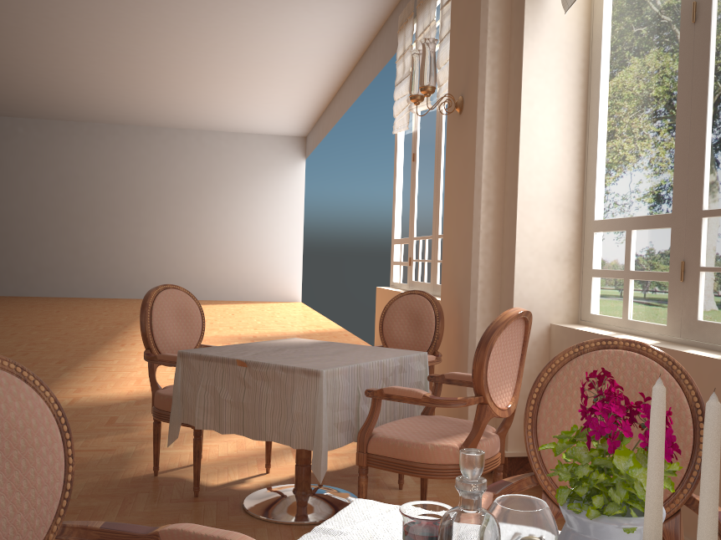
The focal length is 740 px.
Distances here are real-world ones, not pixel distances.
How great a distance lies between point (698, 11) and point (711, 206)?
0.76m

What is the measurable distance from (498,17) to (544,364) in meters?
1.77

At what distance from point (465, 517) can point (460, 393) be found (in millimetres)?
3272

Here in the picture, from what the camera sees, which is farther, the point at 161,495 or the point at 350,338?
the point at 350,338

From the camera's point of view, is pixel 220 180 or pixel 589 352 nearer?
pixel 589 352

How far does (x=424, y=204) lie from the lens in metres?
6.71

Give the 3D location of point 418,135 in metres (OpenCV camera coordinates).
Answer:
(0.55, -1.27, 7.00)

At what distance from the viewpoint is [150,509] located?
3152mm

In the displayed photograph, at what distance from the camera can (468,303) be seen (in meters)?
3.83

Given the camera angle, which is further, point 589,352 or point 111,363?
point 111,363

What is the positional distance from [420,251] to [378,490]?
356cm

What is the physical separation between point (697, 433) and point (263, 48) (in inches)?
387

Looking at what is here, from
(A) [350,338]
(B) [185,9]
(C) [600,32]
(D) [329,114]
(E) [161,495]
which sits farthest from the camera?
(D) [329,114]

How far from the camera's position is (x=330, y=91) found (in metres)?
13.0

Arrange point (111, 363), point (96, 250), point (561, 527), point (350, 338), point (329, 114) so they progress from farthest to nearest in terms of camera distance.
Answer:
point (96, 250)
point (329, 114)
point (350, 338)
point (111, 363)
point (561, 527)

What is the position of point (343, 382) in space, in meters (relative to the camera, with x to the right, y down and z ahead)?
(-0.06, 0.43, 2.81)

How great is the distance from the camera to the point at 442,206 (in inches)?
243

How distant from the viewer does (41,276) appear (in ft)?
55.8

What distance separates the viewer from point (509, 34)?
3.78m

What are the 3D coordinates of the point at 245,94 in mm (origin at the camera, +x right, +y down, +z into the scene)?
(-2069, -3172, 13502)

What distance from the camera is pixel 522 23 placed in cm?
363

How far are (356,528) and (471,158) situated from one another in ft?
9.74

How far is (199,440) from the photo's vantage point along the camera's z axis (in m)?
3.31
